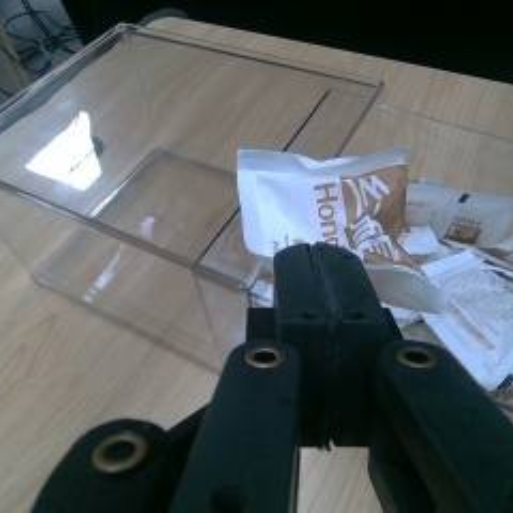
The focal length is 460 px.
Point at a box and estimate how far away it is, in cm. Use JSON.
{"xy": [92, 167], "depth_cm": 33.7}
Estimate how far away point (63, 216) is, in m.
0.212
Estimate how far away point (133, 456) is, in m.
0.056
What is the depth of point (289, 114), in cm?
30.7
